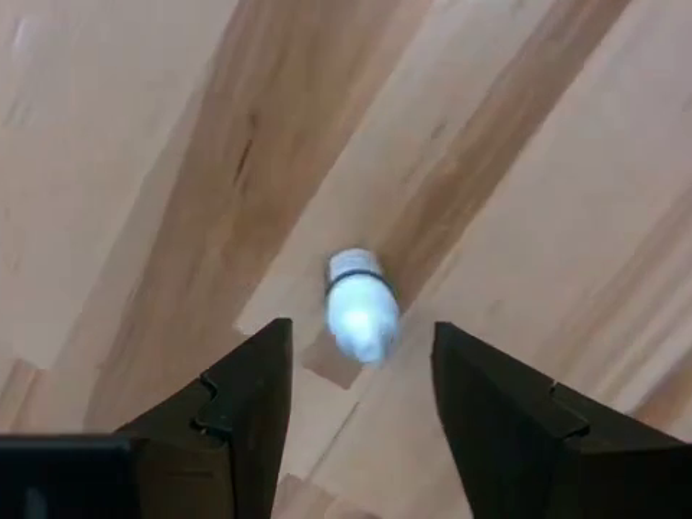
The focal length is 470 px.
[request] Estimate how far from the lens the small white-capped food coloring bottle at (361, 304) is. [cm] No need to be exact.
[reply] ~11 centimetres.
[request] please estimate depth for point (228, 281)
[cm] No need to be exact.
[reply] ~15 centimetres.
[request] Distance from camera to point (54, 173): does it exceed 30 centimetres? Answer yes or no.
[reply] No.
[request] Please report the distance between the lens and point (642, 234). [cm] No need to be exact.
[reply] ~15 centimetres.
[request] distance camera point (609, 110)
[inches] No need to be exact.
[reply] ~5 inches.
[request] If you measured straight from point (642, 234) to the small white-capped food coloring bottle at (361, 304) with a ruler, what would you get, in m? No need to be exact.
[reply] ~0.10 metres.
